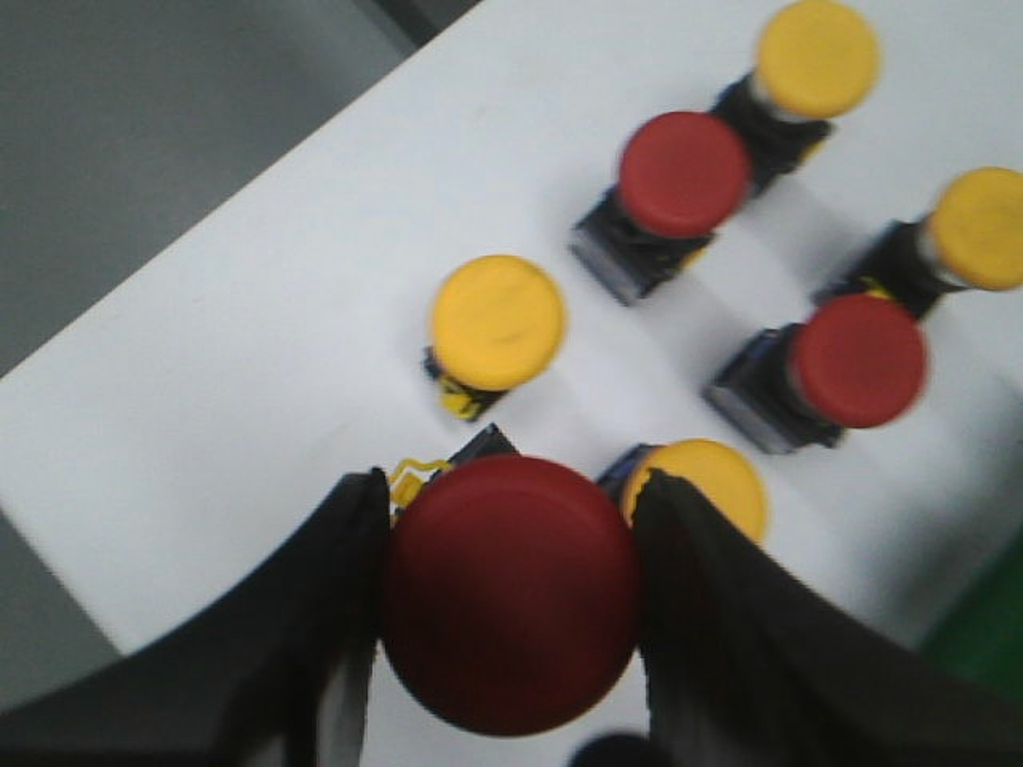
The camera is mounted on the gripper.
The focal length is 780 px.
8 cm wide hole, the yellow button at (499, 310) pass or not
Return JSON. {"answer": true}
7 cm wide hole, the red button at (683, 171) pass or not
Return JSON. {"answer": true}
